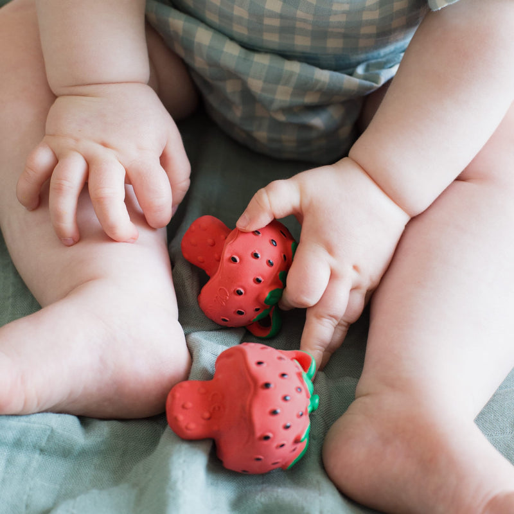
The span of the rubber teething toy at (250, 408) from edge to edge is 59 millimeters.
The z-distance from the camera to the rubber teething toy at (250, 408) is 379 millimeters.
